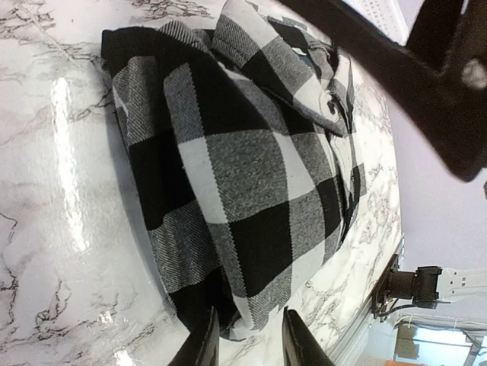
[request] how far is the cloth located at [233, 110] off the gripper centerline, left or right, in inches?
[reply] left: 0.3 inches
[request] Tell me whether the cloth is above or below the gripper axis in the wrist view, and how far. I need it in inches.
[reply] up: 2.9 inches
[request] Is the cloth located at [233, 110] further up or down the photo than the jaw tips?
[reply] up
